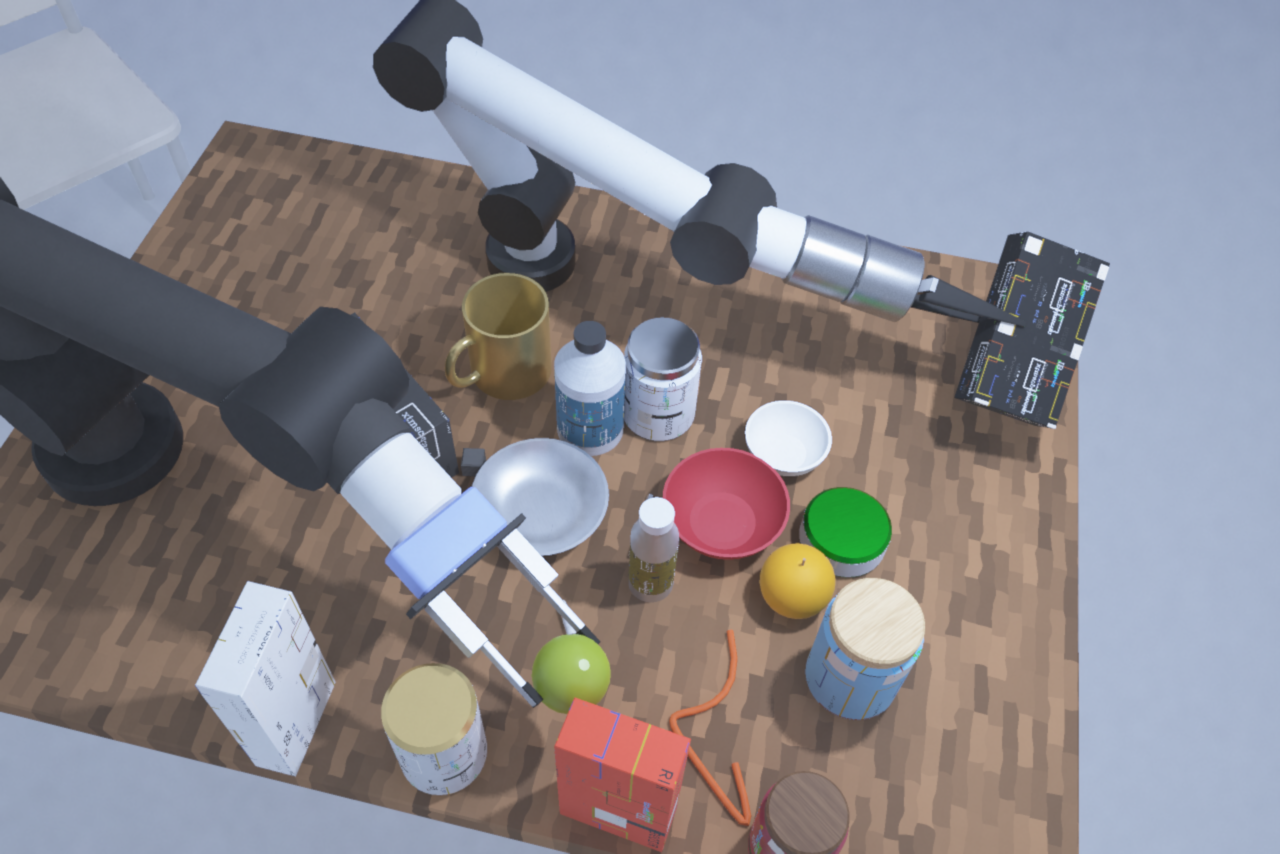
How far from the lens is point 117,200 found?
2.646m

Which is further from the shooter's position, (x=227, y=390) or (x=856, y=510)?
(x=856, y=510)

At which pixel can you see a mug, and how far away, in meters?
(509, 355), 1.114 meters

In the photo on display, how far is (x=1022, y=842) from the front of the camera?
0.928 meters

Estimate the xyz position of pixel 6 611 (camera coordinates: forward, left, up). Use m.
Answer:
(1.017, 0.580, -0.169)

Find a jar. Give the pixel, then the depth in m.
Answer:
[865, 648], 0.891 m

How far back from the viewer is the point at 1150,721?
1983 mm

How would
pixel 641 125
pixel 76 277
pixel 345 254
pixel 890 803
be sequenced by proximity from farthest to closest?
pixel 641 125 → pixel 345 254 → pixel 890 803 → pixel 76 277

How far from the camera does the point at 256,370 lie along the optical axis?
871mm

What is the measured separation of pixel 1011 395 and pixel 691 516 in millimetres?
329

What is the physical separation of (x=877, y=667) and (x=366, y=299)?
0.698m

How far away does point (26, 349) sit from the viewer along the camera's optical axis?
37.70 inches

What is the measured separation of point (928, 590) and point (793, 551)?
151 mm

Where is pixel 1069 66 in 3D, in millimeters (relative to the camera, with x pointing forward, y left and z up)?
(3067, -1185, 995)

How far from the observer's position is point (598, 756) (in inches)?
31.11

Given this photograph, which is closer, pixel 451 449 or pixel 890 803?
pixel 890 803

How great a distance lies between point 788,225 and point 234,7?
102.96 inches

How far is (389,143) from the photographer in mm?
2793

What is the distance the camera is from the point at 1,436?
7.380 ft
